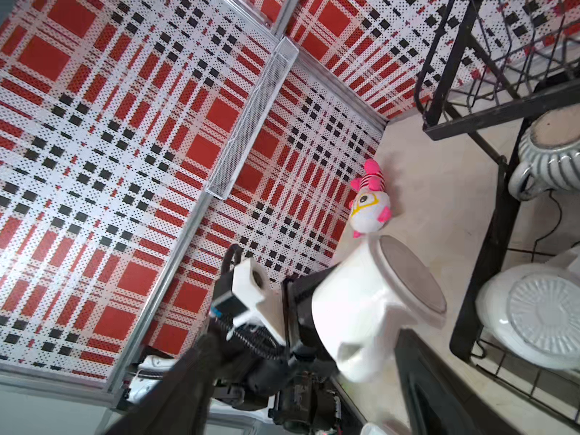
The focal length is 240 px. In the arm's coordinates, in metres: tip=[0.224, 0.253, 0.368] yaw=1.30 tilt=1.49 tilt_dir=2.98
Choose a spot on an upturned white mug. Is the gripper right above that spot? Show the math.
Upturned white mug: pixel (541, 312)
Where the gripper would land: below the image
Error right in the image ≈ 0.042 m
Error up in the image ≈ 0.098 m
Image right, in the arm's axes = (cos(yaw), sin(yaw)) = (cos(1.30), sin(1.30)) = (0.267, 0.964)
Image up, in the arm's axes = (-sin(yaw), cos(yaw)) = (-0.964, 0.267)
Move = error right × image right + error up × image up = 0.042 × (0.267, 0.964) + 0.098 × (-0.964, 0.267) = (-0.083, 0.067) m
Target = tip + move = (0.224, 0.253) + (-0.083, 0.067) = (0.141, 0.320) m
Length of the move = √((-0.083)² + 0.067²) = 0.107 m
Lined up (within 0.02 m)? 0.107 ≥ 0.02, so no
